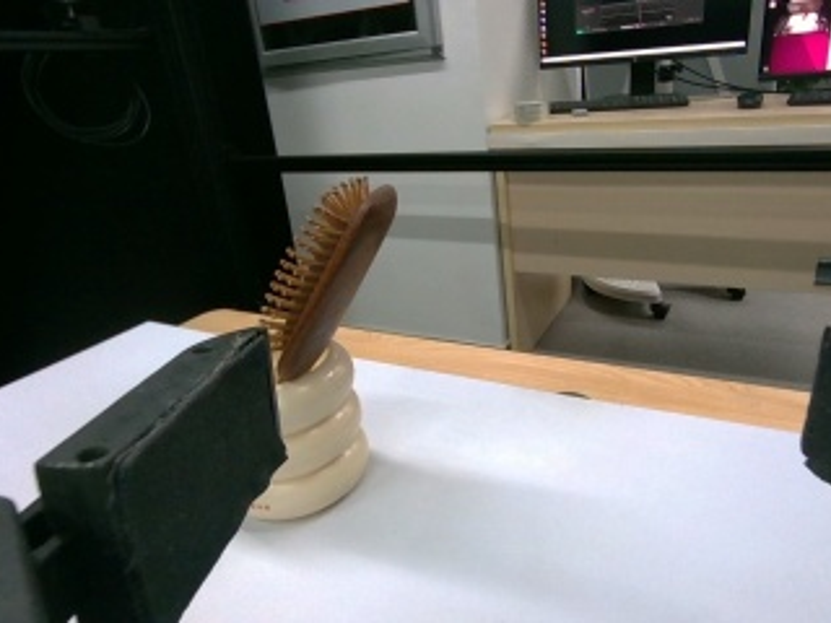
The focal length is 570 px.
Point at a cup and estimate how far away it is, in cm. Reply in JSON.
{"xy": [323, 439], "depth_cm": 35.8}
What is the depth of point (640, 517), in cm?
34.7
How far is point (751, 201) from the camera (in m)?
1.31
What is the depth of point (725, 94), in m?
1.65
